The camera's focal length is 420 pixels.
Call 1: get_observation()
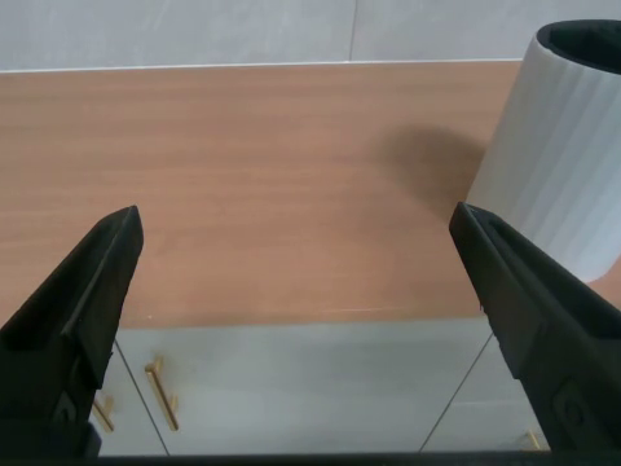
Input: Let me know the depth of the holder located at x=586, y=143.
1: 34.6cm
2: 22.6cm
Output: 1
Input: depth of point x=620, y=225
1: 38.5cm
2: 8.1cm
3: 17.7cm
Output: 1
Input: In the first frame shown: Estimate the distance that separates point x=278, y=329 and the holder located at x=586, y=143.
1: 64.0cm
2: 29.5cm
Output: 2
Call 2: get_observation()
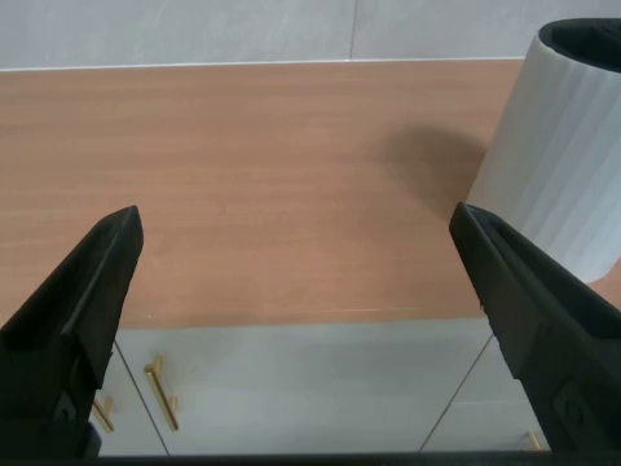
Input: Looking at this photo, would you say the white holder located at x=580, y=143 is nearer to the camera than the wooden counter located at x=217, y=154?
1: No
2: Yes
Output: 2
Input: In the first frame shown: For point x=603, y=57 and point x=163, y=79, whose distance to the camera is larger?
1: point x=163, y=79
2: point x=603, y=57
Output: 1
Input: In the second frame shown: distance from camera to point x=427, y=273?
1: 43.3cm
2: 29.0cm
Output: 1
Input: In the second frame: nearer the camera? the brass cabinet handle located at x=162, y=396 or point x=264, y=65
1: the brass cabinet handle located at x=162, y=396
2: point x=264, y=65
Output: 1
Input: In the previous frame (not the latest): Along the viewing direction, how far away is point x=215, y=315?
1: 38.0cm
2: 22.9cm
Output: 1
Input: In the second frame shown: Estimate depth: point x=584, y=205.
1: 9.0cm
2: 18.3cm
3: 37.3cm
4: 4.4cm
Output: 3
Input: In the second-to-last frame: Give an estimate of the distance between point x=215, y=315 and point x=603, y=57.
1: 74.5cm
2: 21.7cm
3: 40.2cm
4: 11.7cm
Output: 3
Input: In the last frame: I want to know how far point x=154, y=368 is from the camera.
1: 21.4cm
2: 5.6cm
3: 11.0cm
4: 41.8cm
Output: 4
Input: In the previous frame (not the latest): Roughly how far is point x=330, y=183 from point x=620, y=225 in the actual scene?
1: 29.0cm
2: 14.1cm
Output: 1
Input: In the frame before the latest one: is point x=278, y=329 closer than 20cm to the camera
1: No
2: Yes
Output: 1
